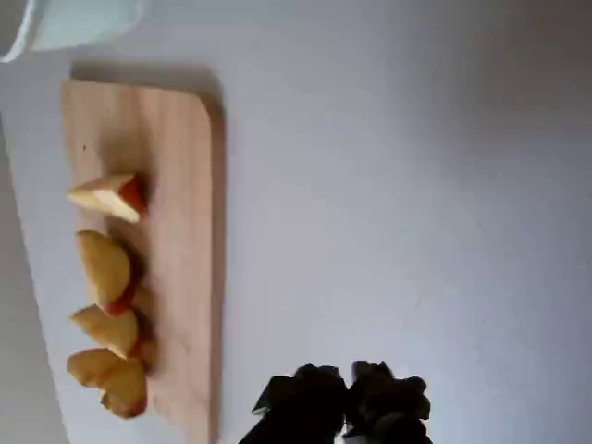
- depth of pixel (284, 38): 123mm
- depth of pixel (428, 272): 117mm
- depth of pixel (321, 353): 156mm
